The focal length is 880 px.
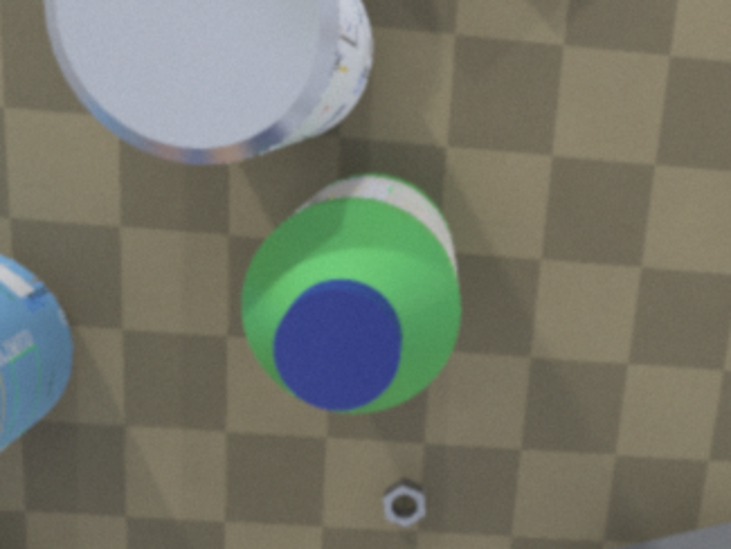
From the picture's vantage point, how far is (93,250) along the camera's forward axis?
34.7 cm

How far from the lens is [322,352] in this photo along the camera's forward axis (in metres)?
0.210

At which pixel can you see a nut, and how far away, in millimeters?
(403,514), 355 millimeters

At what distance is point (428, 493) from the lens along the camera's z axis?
357 millimetres

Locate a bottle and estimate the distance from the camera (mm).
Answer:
(354, 295), 207 mm

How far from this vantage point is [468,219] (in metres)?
0.334

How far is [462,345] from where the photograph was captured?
34.4 cm

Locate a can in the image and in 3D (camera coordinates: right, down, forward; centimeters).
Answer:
(203, 14), at (-3.5, -5.8, 20.8)

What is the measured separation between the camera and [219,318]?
349mm

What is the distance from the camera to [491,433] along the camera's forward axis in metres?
0.350
